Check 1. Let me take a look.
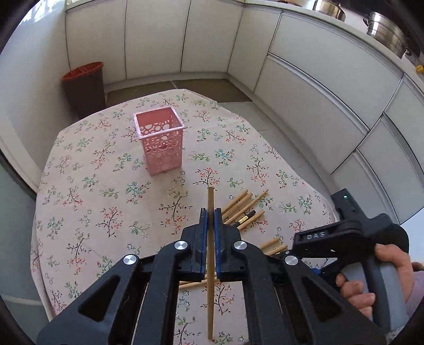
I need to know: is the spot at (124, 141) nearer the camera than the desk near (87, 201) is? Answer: No.
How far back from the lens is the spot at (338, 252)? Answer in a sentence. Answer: The camera is separated from the spot at (338, 252) by 13.0 centimetres.
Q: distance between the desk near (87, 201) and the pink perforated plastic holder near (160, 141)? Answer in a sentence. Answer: The actual distance between the desk near (87, 201) and the pink perforated plastic holder near (160, 141) is close to 18.6 centimetres.
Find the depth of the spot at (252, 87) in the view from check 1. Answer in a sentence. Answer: Looking through the camera, the spot at (252, 87) in the view from check 1 is about 101.4 centimetres away.
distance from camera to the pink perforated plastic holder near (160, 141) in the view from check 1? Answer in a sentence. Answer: Measured from the camera, the pink perforated plastic holder near (160, 141) in the view from check 1 is 24.6 centimetres away.
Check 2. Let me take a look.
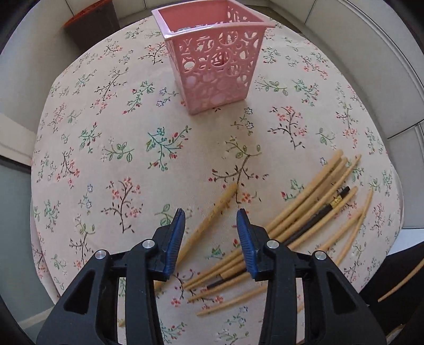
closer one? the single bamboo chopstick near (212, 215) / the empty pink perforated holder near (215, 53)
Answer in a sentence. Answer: Of the single bamboo chopstick near (212, 215) and the empty pink perforated holder near (215, 53), the lower depth value goes to the empty pink perforated holder.
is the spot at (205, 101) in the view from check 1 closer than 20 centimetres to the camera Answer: No.
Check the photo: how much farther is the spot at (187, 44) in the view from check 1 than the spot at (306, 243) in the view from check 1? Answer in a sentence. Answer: The distance from the camera to the spot at (187, 44) in the view from check 1 exceeds that to the spot at (306, 243) in the view from check 1 by 72.1 centimetres.
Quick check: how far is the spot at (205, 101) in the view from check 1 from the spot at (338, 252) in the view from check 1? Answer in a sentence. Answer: Taking depth into account, the spot at (205, 101) in the view from check 1 and the spot at (338, 252) in the view from check 1 are 50.0 centimetres apart.
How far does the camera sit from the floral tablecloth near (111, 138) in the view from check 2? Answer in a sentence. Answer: In camera coordinates, the floral tablecloth near (111, 138) in the view from check 2 has a depth of 16.1 centimetres.
